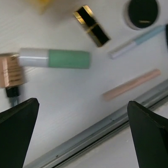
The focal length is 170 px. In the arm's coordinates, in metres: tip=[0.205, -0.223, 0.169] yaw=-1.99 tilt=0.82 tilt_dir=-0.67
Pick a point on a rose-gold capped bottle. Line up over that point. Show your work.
Rose-gold capped bottle: pixel (8, 70)
Where the gripper would land: (63, 85)
Error right in the picture ≈ -0.084 m
Error up in the picture ≈ 0.027 m
Picture right, in the arm's axes = (cos(yaw), sin(yaw)) = (cos(-1.99), sin(-1.99)) = (-0.407, -0.913)
Picture up, in the arm's axes = (-sin(yaw), cos(yaw)) = (0.913, -0.407)
Move = error right * picture right + error up * picture up = -0.084 * (-0.407, -0.913) + 0.027 * (0.913, -0.407) = (0.059, 0.066) m
Goal = tip + move = (0.205, -0.223) + (0.059, 0.066) = (0.264, -0.157) m
Distance to move = sqrt(0.059^2 + 0.066^2) = 0.089 m
Lined up before moving (within 0.02 m)? 0.089 >= 0.02, so no
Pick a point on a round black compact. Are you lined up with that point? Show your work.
Round black compact: pixel (142, 9)
Where the gripper would land: (63, 85)
Error right in the picture ≈ 0.140 m
Error up in the picture ≈ 0.138 m
Picture right, in the arm's axes = (cos(yaw), sin(yaw)) = (cos(-1.99), sin(-1.99)) = (-0.407, -0.913)
Picture up, in the arm's axes = (-sin(yaw), cos(yaw)) = (0.913, -0.407)
Move = error right * picture right + error up * picture up = 0.140 * (-0.407, -0.913) + 0.138 * (0.913, -0.407) = (0.069, -0.184) m
Goal = tip + move = (0.205, -0.223) + (0.069, -0.184) = (0.274, -0.407) m
Distance to move = sqrt(0.069^2 + (-0.184)^2) = 0.197 m
Lined up (within 0.02 m)? 0.197 >= 0.02, so no
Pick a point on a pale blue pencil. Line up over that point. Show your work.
Pale blue pencil: pixel (136, 42)
Where the gripper would land: (63, 85)
Error right in the picture ≈ 0.140 m
Error up in the picture ≈ 0.082 m
Picture right, in the arm's axes = (cos(yaw), sin(yaw)) = (cos(-1.99), sin(-1.99)) = (-0.407, -0.913)
Picture up, in the arm's axes = (-sin(yaw), cos(yaw)) = (0.913, -0.407)
Move = error right * picture right + error up * picture up = 0.140 * (-0.407, -0.913) + 0.082 * (0.913, -0.407) = (0.018, -0.161) m
Goal = tip + move = (0.205, -0.223) + (0.018, -0.161) = (0.223, -0.384) m
Distance to move = sqrt(0.018^2 + (-0.161)^2) = 0.162 m
Lined up before moving (within 0.02 m)? 0.162 >= 0.02, so no
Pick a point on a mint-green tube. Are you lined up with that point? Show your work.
Mint-green tube: pixel (61, 59)
Where the gripper would land: (63, 85)
Error right in the picture ≈ -0.005 m
Error up in the picture ≈ 0.046 m
Picture right, in the arm's axes = (cos(yaw), sin(yaw)) = (cos(-1.99), sin(-1.99)) = (-0.407, -0.913)
Picture up, in the arm's axes = (-sin(yaw), cos(yaw)) = (0.913, -0.407)
Move = error right * picture right + error up * picture up = -0.005 * (-0.407, -0.913) + 0.046 * (0.913, -0.407) = (0.044, -0.014) m
Goal = tip + move = (0.205, -0.223) + (0.044, -0.014) = (0.249, -0.237) m
Distance to move = sqrt(0.044^2 + (-0.014)^2) = 0.046 m
Lined up (within 0.02 m)? 0.046 >= 0.02, so no
